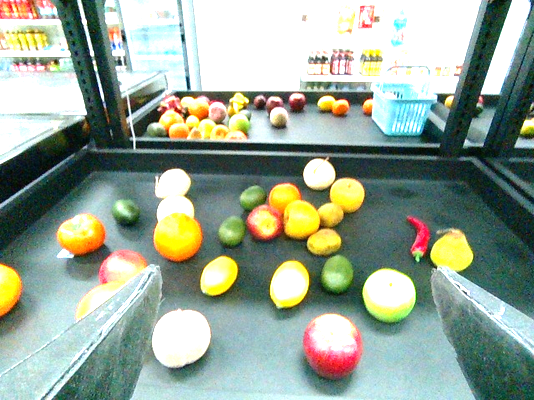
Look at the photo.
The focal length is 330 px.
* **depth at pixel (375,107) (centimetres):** 153.8
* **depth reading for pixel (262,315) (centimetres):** 57.3
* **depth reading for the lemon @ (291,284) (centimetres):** 57.1
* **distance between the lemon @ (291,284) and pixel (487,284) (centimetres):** 39.6
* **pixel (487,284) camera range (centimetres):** 64.1
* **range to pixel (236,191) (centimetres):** 95.1
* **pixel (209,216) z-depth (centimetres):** 84.2
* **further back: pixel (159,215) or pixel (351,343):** pixel (159,215)
